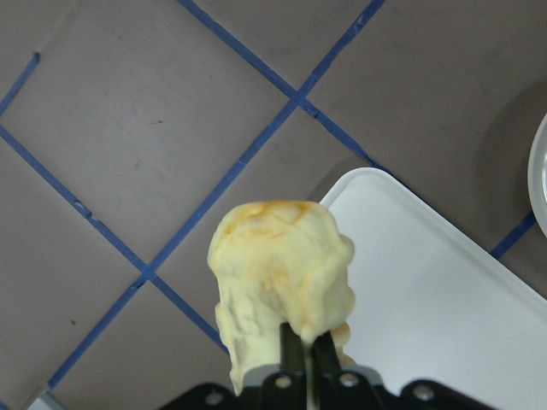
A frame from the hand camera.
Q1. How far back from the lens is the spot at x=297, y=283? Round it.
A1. 15 cm

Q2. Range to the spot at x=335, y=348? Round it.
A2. 14 cm

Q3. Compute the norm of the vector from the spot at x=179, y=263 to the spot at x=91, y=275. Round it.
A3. 12 cm

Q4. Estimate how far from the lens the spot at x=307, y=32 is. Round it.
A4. 42 cm

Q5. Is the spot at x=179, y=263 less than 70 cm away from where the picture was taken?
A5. Yes

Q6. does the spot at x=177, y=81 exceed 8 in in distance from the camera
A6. Yes

